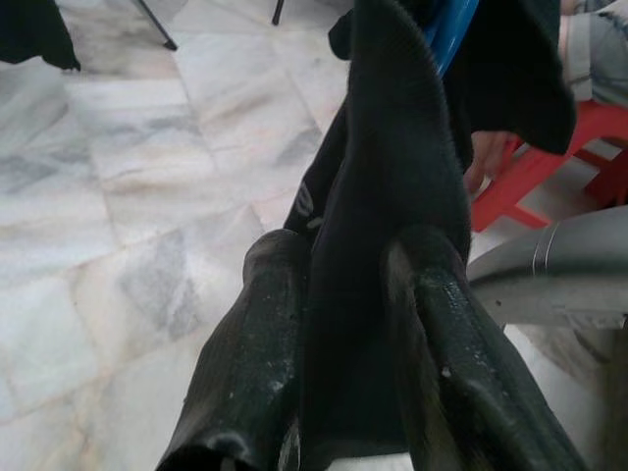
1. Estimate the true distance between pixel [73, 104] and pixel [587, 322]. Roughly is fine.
About 118 cm.
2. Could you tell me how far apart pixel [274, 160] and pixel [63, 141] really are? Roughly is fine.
Around 52 cm, point to point.
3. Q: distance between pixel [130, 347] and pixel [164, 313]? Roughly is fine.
Looks like 9 cm.
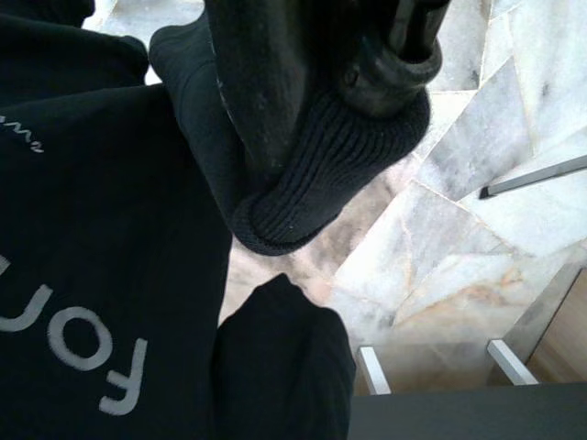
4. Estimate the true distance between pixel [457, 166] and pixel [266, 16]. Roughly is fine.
About 84 cm.
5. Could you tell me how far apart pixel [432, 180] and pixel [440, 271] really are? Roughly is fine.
Around 27 cm, point to point.
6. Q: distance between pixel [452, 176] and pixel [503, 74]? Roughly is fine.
Looks like 22 cm.
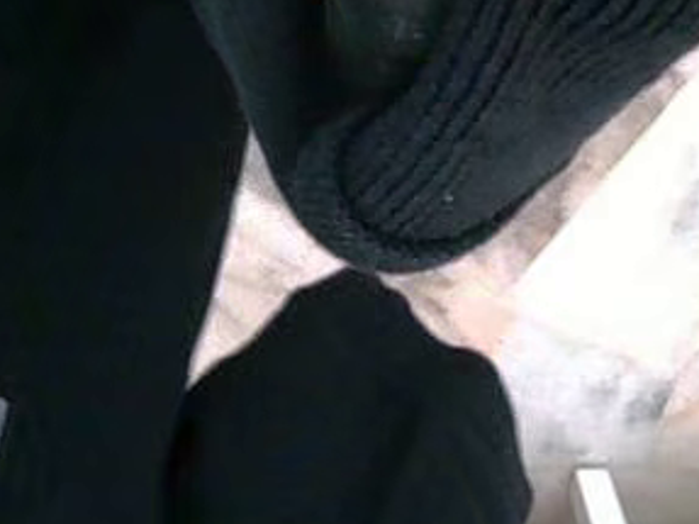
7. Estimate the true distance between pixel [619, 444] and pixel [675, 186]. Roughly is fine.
About 32 cm.
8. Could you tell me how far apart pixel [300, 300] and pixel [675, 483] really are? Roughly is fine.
Around 95 cm, point to point.
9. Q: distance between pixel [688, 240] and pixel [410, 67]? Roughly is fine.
Looks like 88 cm.
